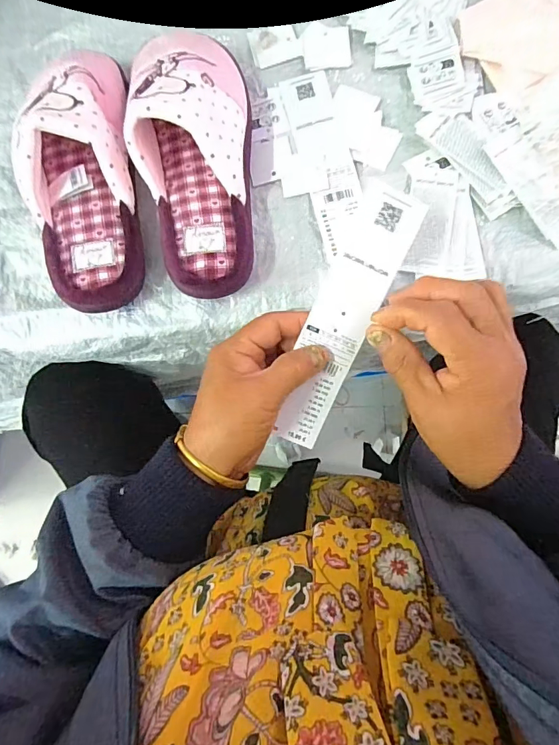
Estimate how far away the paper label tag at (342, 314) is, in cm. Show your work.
Edge pixels: (402, 192), (281, 437)
True span parallel to the image plane ≈ 19.5 cm
Span in the image = √((402 − 281)² + (437 − 192)²) = 273 px
Focal length ≈ 420 px
Depth = focal length × true span ÷ span in the image = 420 × 19.5 ÷ 273 = 30.0 cm
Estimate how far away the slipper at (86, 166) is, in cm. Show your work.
Edge pixels: (63, 57), (89, 313)
True span parallel to the image plane ≈ 21.2 cm
Span in the image = √((89 − 63)² + (313 − 57)²) = 257 px
Depth = focal length × true span ÷ span in the image = 420 × 21.2 ÷ 257 = 34.6 cm
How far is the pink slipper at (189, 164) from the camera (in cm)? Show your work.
Edge pixels: (187, 29), (193, 298)
True span parallel to the image plane ≈ 21.8 cm
Span in the image = √((193 − 187)² + (298 − 29)²) = 269 px
Depth = focal length × true span ÷ span in the image = 420 × 21.8 ÷ 269 = 34.0 cm
